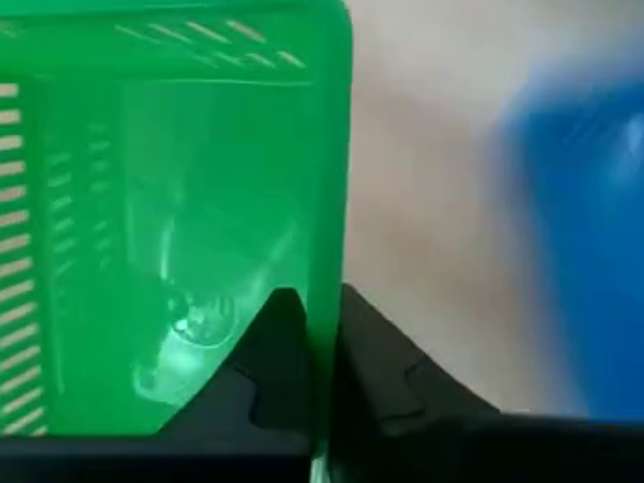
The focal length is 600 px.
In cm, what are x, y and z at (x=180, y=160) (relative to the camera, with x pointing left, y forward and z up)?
(3.8, 15.7, 2.2)

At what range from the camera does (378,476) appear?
0.066m

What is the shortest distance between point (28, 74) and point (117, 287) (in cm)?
6.3

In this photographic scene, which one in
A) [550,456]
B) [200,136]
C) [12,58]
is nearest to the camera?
[550,456]

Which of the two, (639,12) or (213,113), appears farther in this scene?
(639,12)

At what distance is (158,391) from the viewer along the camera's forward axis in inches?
6.61

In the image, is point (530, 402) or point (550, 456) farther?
point (530, 402)

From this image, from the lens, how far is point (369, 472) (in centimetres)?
6.9

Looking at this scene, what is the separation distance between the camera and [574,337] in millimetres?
256

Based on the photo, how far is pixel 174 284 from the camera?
164 mm

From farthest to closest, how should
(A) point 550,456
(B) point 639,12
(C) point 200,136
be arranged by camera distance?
1. (B) point 639,12
2. (C) point 200,136
3. (A) point 550,456

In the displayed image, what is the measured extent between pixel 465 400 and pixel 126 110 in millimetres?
122

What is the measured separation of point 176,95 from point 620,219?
185mm

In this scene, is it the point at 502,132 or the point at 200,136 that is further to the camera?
the point at 502,132

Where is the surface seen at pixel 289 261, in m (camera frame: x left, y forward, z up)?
(0.009, 0.156, -0.005)

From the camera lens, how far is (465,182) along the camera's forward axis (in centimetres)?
27.2

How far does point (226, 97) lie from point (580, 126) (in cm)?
16.6

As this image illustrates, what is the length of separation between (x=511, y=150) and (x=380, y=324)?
19.8 centimetres

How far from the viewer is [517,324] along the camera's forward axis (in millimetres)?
265

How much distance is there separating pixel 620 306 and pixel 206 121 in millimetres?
183

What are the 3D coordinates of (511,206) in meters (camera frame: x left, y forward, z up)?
(-0.079, 0.266, 0.015)

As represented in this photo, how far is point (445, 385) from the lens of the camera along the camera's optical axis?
7.2cm

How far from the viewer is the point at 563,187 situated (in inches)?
10.16
